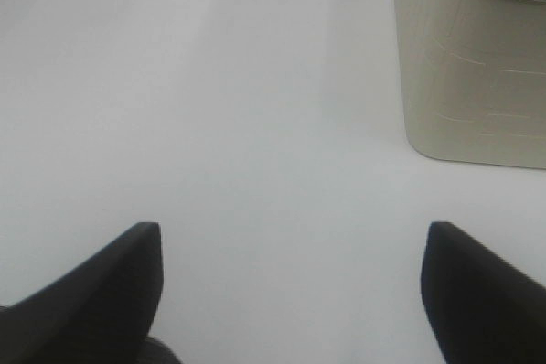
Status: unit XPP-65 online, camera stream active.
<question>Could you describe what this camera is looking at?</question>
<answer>The view shows a plain, pale grey-white surface that is mostly empty. Part of a smooth beige object with rounded corners sits at the top right, cut off by the edge of the photo. Dark, blurry gripper fingers poke in at the bottom left and bottom right.</answer>
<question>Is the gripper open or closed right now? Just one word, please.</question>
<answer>Open</answer>
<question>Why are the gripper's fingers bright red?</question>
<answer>They aren't red; they're black.</answer>
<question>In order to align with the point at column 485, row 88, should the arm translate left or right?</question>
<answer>Right, as far as I can tell.</answer>
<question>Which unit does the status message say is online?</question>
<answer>The status message says unit XPP-65 is online.</answer>
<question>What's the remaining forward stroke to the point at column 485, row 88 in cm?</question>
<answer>24.7 cm or so.</answer>
